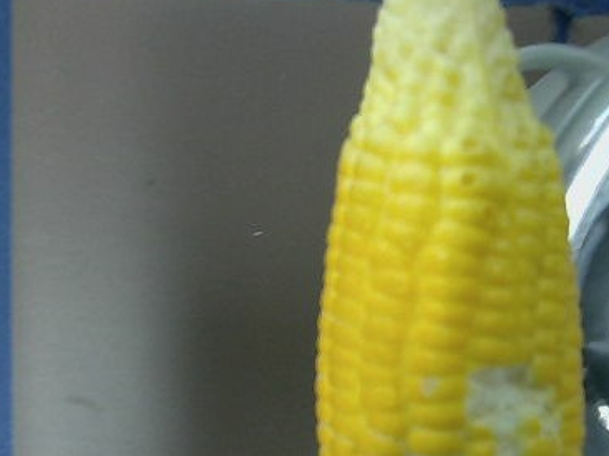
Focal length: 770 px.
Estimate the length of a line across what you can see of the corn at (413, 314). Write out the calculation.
Real size: about 4.6 cm
Edges: (321, 314), (576, 314)
Size in pixels = 576 - 321 = 255 px
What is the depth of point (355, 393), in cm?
13.2
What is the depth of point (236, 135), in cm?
33.9
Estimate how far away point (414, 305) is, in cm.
12.6
